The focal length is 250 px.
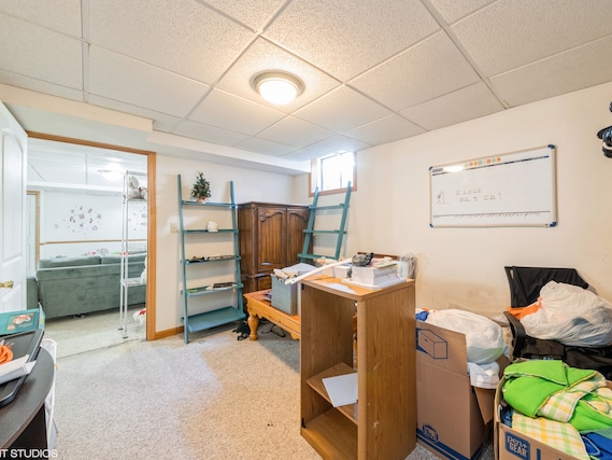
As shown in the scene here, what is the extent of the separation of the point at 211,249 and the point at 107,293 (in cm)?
181

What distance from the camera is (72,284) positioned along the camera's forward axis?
3.53m

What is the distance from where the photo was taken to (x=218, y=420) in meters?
1.71

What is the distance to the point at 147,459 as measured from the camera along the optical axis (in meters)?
1.44

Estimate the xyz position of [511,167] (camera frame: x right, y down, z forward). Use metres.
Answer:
(1.68, -0.51, 1.97)

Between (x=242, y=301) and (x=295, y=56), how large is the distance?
283cm

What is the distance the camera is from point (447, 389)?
136 centimetres

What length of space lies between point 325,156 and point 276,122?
1304 millimetres

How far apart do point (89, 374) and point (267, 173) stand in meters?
2.97

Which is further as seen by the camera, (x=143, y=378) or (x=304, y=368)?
(x=143, y=378)

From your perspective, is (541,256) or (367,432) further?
(541,256)

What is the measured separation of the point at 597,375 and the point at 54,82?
11.8ft

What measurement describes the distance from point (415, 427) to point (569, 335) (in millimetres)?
1046

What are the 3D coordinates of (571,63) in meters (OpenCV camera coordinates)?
(1.57, -0.98, 1.41)

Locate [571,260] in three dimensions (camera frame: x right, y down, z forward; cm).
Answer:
(192, 22, 173)

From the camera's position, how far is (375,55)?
4.67 ft

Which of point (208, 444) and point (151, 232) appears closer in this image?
point (208, 444)

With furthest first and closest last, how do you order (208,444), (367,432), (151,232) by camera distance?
(151,232), (208,444), (367,432)

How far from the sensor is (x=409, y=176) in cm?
264

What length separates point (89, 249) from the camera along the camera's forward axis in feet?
21.5

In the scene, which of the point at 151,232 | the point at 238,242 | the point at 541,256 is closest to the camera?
the point at 541,256

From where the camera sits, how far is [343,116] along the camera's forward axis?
2221mm

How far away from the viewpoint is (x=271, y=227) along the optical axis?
3.34 metres
